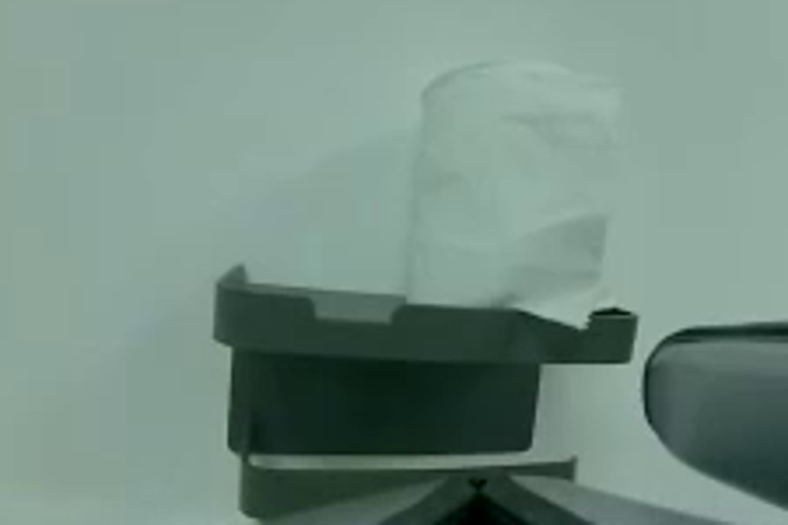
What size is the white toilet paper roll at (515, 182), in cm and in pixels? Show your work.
Actual size ~ 9.3 cm
Edges: (503, 306), (527, 63)
Apparent size = sqrt((527 - 503)**2 + (306 - 63)**2) = 244 px
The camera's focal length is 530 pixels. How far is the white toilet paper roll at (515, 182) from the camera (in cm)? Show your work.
Depth = focal length * actual size / apparent size = 530 * 9.3 / 244 = 20.2 cm
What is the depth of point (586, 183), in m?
0.183
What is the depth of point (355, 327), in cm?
17.1
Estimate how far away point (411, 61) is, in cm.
26.8
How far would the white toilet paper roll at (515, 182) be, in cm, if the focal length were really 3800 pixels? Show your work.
Depth = focal length * actual size / apparent size = 3800 * 9.3 / 244 = 144.8 cm
